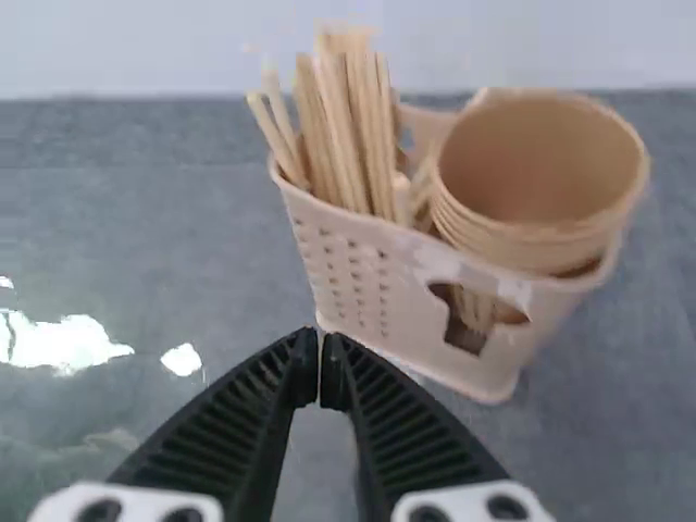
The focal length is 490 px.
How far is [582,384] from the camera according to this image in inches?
12.60

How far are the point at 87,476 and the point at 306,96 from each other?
10.63 inches

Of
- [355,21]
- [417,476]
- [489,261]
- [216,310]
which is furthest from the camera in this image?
[355,21]

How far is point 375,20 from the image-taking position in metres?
0.431

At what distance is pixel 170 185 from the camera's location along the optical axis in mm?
441

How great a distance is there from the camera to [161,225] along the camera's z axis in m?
0.415

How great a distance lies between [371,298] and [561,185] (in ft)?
0.370

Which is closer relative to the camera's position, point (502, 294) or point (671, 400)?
point (502, 294)

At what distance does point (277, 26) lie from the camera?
0.445 meters

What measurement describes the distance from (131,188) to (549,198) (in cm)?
36.0

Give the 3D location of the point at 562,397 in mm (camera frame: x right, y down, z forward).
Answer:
(131, 87, 316)

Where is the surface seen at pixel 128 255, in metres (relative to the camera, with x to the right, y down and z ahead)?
(-0.187, -0.005, 0.401)

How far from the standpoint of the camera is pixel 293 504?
293 millimetres

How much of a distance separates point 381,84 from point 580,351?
225 millimetres

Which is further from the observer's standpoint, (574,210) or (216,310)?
(216,310)

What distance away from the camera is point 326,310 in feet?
1.057

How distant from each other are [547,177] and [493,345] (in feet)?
0.288

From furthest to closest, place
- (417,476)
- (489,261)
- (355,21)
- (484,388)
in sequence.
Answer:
(355,21)
(484,388)
(489,261)
(417,476)

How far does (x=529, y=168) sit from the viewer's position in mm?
237

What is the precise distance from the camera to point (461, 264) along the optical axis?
0.672 feet

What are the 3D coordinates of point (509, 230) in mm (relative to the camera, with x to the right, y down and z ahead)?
(57, -12, 185)

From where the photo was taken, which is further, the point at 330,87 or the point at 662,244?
the point at 662,244

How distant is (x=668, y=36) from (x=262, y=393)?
1.593 feet
